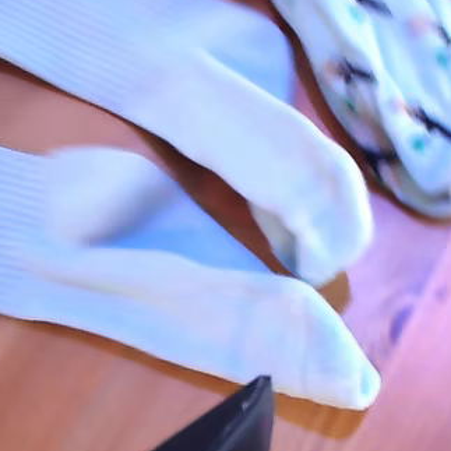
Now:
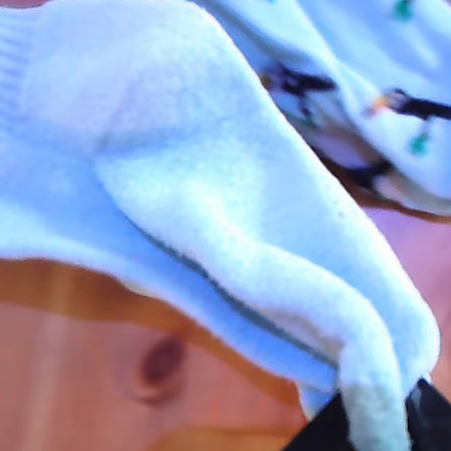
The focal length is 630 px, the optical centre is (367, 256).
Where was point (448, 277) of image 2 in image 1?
[410, 263]
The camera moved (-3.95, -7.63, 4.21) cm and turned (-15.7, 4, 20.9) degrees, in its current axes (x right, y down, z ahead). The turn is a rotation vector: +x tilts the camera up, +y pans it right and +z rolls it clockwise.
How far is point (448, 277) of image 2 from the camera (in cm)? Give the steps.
In image 1: (410, 263)
Lens distortion: small
With the camera's turn undone = (410, 263) rotated by (15.7, -4, -20.9) degrees = (335, 82)
Shift in y = 82 − 277 = -195 px
Pixels from centre = 82 − 256 = -174 px
Depth = (focal length × move down − pixels from centre × move ahead) ÷ shift = (630 × (-7.63) − (-174) × 4.21) ÷ (-195) = (-4806.9 − (-732.54)) ÷ (-195) = -4074.36 ÷ (-195) = 20.9 cm
